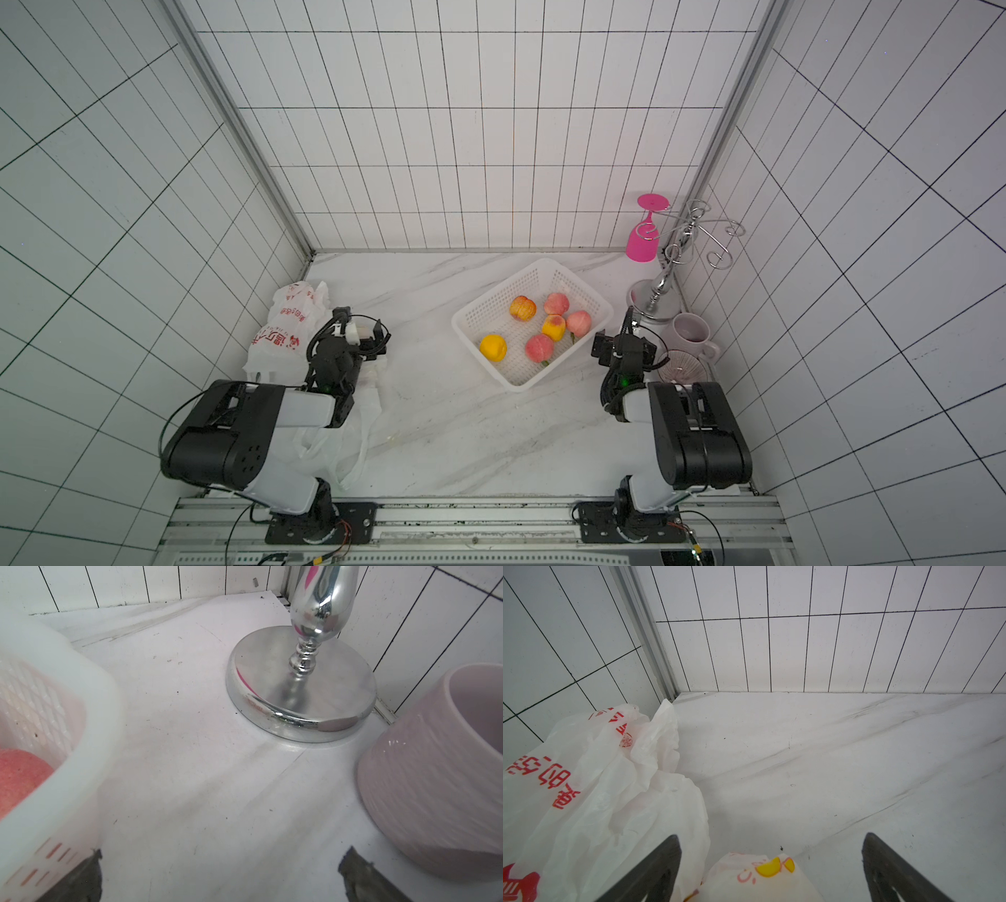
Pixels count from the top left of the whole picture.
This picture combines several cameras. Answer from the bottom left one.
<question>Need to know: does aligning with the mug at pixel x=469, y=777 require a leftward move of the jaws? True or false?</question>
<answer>false</answer>
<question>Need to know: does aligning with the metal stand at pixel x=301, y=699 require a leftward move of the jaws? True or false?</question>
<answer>false</answer>
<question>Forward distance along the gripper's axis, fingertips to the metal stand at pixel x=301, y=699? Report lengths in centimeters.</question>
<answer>15.1 cm</answer>
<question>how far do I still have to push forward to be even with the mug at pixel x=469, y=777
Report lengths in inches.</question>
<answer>1.2 in</answer>
